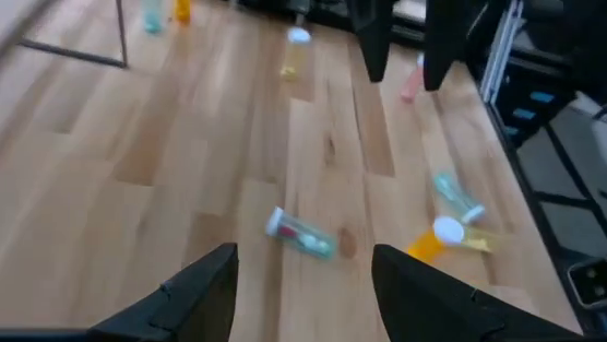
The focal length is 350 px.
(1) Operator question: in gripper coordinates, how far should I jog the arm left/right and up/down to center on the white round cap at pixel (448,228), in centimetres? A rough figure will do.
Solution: Right by 14 cm, down by 7 cm.
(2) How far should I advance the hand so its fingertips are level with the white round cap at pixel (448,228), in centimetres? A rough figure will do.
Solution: 19 cm.
